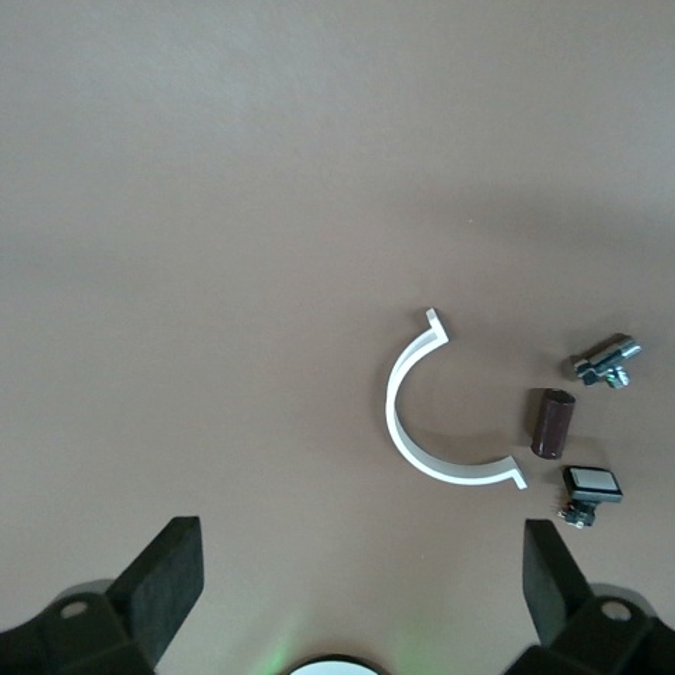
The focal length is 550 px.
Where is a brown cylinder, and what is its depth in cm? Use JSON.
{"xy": [550, 436], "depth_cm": 50.6}
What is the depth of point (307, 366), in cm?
50.5
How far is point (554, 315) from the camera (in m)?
0.489
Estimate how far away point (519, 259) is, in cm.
47.1
